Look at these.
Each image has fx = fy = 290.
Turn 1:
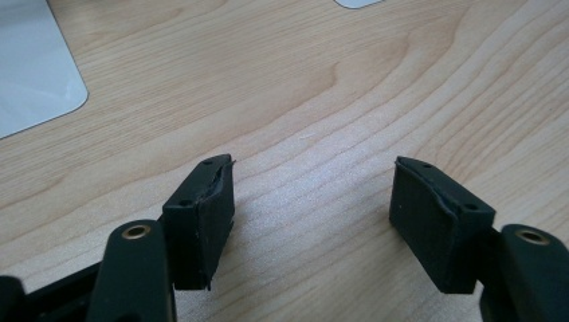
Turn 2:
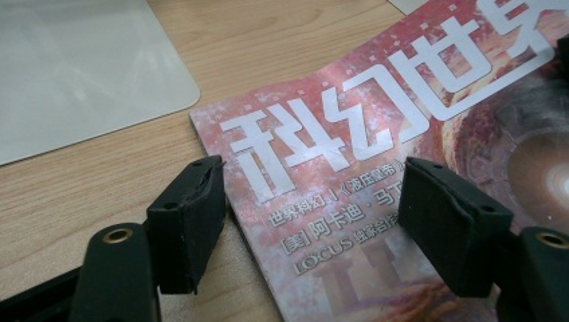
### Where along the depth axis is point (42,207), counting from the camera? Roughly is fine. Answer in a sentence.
It's roughly 10 cm from the lens.

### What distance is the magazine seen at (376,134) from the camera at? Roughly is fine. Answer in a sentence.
I'd say 11 cm.

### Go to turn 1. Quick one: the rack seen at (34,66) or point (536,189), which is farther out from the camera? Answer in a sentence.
The rack seen at (34,66) is the farther one.

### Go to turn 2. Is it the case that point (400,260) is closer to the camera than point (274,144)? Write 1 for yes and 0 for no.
1

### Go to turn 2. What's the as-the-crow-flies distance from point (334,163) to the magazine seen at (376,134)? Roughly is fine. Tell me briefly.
Roughly 2 cm in a straight line.

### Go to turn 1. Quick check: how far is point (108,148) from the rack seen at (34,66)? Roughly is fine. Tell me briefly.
Best guess: 8 cm.

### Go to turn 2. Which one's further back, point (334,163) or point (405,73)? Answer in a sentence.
Point (405,73) is more distant.

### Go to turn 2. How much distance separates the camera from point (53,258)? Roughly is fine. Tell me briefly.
9 cm, roughly.

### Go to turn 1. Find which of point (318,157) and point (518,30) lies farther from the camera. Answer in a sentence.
Point (518,30) is farther.

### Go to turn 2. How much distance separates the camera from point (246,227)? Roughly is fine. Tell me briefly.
Estimated at 10 cm.

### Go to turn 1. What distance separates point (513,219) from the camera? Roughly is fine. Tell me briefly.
Around 11 cm.

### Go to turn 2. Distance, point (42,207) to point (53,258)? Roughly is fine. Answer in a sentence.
It comes to 2 cm.

